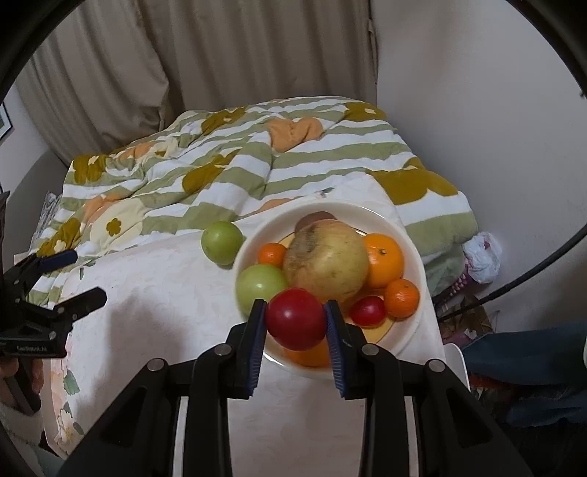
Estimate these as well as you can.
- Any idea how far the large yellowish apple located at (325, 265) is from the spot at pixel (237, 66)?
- 1286 millimetres
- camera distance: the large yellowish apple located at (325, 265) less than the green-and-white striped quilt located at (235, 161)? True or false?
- True
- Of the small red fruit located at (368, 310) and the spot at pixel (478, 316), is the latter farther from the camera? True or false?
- True
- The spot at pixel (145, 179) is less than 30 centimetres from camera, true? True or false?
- False
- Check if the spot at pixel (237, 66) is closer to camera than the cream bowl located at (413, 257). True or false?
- False
